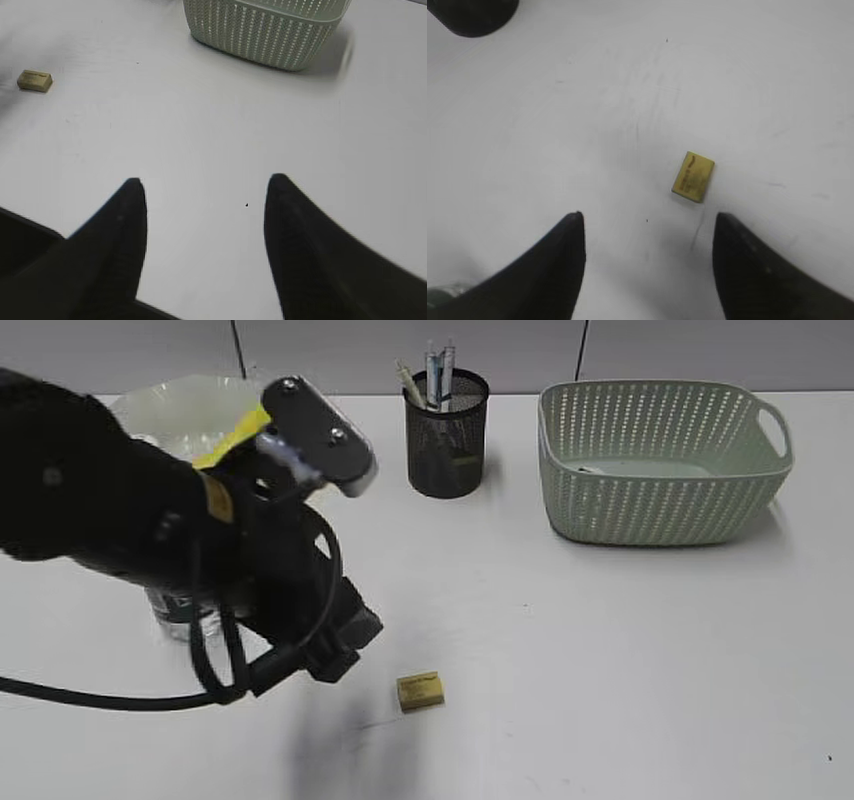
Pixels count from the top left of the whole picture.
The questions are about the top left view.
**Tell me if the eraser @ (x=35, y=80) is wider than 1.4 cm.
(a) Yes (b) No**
(a)

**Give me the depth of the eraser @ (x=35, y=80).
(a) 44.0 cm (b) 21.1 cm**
(a)

